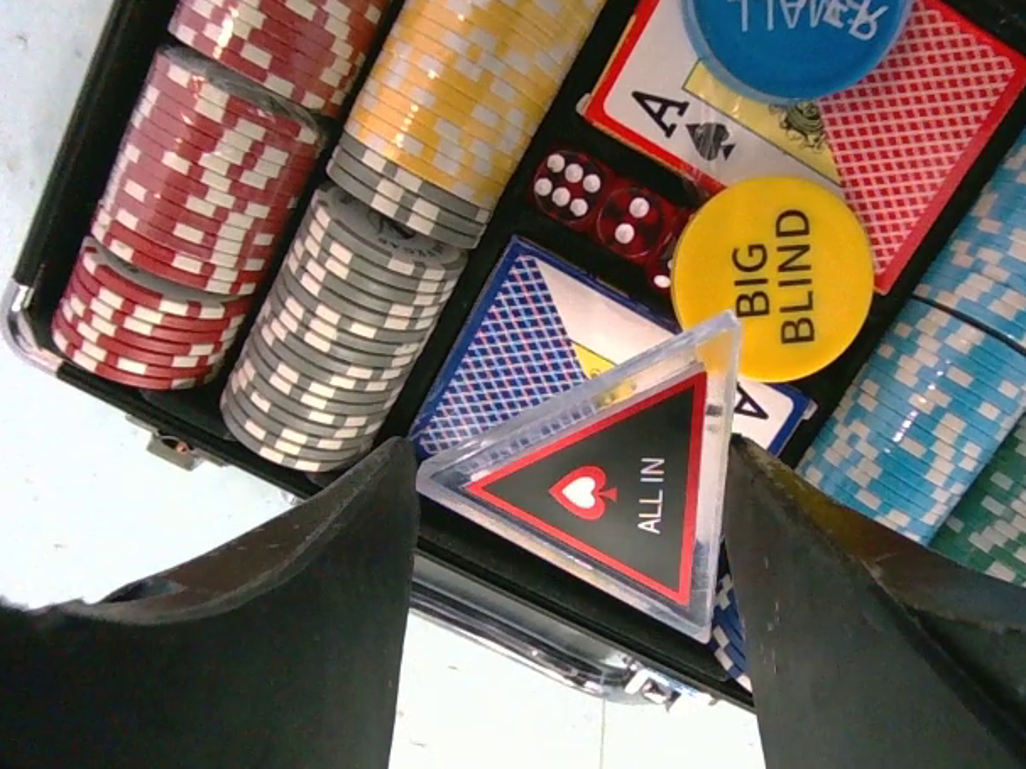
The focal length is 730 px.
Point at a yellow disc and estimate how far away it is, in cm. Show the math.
Location: (771, 278)
Edge pixels: (698, 212), (855, 338)
Size in pixels = sqrt((855 - 698)^2 + (338 - 212)^2) = 201 px
Actual size: about 5.0 cm
Distance from the camera = focal length * actual size / size in pixels = 730 * 5.0 / 201 = 18.2 cm
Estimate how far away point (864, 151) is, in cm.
17.9
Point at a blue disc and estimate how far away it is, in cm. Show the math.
Location: (800, 17)
Edge pixels: (688, 32), (900, 32)
Size in pixels = 900 - 688 = 212 px
Actual size: about 4.8 cm
Distance from the camera = focal length * actual size / size in pixels = 730 * 4.8 / 212 = 16.5 cm
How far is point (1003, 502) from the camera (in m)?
0.19
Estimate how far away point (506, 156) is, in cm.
16.9
